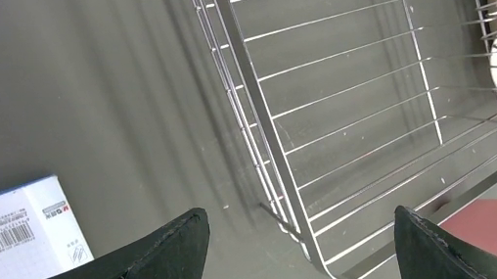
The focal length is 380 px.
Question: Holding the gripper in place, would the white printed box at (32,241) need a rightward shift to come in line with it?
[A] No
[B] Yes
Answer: B

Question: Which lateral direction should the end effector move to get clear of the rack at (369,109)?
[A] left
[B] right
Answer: A

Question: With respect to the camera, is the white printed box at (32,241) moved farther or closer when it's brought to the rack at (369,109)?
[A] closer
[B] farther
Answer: B

